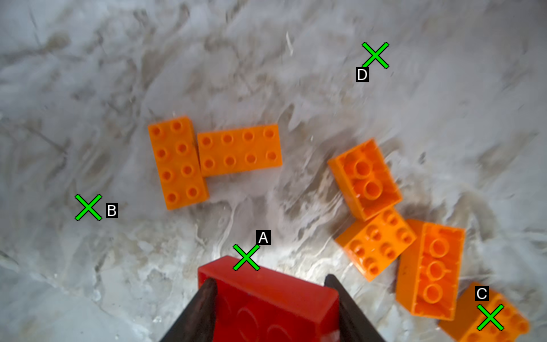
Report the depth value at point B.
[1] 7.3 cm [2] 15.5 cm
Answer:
2
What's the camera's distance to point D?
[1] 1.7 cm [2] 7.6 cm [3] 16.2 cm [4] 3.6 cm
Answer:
3
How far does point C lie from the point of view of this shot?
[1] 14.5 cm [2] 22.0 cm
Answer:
1
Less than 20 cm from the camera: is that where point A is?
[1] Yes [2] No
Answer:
1
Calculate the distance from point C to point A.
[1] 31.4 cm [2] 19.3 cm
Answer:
2
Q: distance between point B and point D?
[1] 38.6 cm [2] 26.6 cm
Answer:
2
